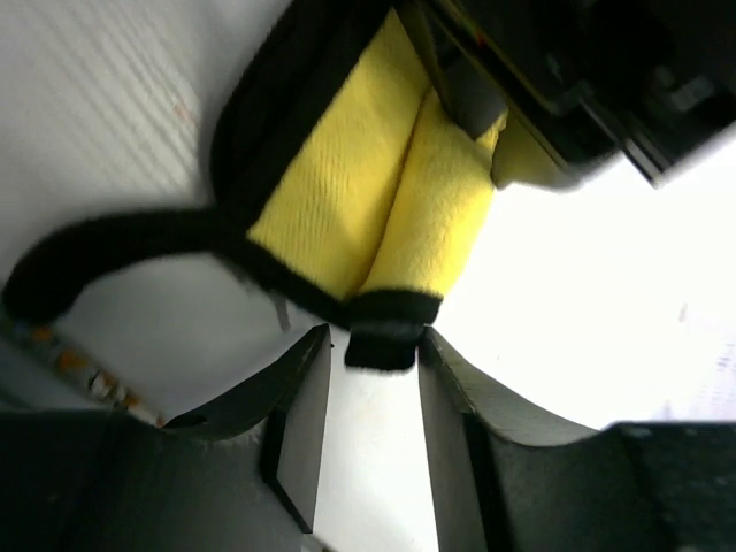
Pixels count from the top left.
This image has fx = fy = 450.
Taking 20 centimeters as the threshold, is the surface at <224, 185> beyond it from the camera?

no

